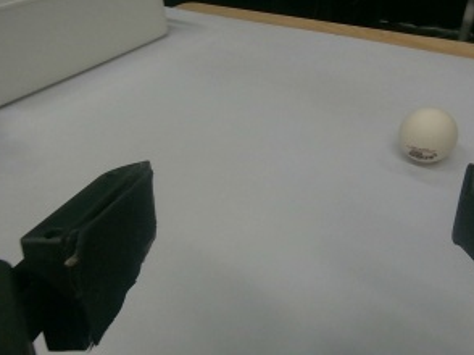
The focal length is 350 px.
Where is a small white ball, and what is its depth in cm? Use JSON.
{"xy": [429, 134], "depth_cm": 23.7}
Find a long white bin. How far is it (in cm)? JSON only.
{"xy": [41, 34], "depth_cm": 37.7}
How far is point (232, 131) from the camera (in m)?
0.310
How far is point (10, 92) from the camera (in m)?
0.375
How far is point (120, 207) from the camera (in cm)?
7.2
